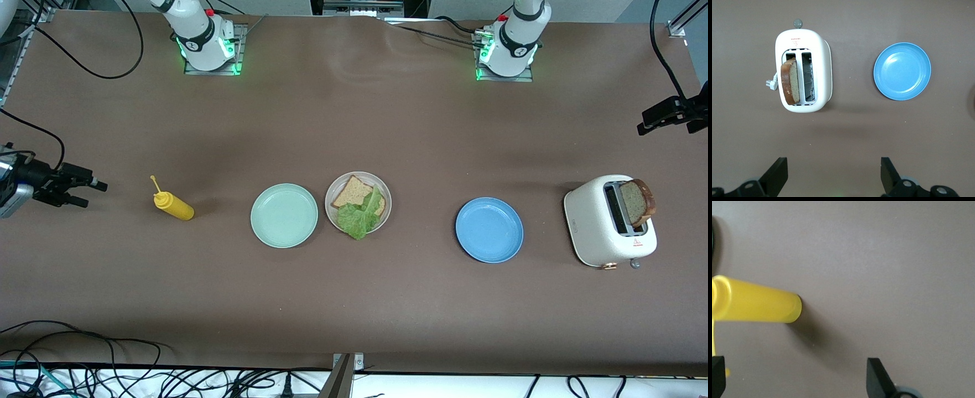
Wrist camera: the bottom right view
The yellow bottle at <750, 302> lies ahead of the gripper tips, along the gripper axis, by 108 mm.
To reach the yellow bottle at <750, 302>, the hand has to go left.
